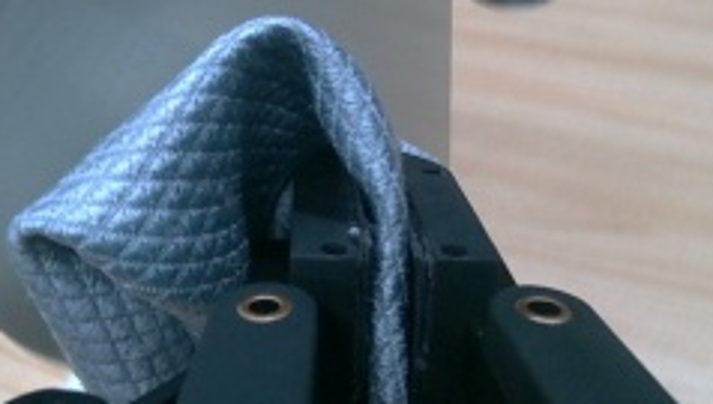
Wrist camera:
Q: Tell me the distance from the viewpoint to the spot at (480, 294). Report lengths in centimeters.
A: 7.9 centimetres
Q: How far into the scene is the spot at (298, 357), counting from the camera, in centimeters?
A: 6.4 centimetres
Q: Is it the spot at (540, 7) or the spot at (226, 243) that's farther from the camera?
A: the spot at (540, 7)
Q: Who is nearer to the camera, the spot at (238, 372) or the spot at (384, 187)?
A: the spot at (238, 372)
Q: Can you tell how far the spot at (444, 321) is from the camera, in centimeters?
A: 7.9 centimetres
